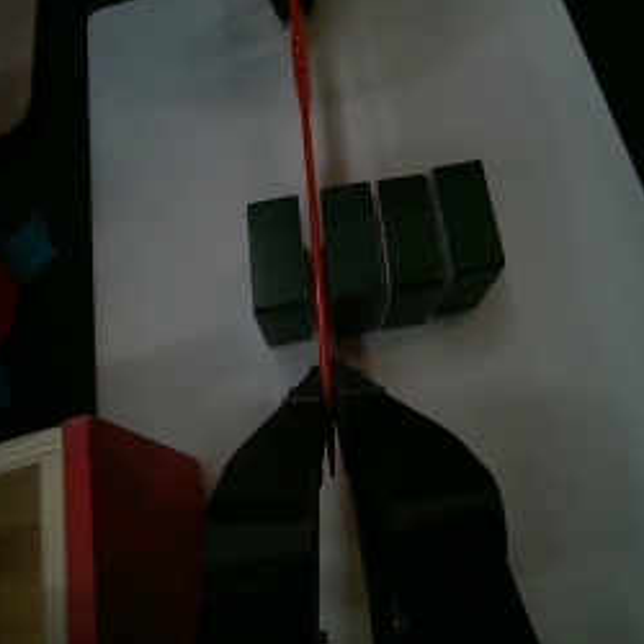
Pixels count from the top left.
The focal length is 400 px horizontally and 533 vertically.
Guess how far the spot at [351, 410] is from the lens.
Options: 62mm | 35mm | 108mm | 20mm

108mm

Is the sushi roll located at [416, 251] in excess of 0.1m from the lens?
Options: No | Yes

Yes

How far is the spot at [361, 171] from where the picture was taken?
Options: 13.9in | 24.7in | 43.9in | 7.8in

7.8in

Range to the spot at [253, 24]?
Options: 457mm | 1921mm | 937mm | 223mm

223mm

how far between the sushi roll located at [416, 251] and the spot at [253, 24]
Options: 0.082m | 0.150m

0.150m

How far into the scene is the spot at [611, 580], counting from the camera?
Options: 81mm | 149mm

149mm

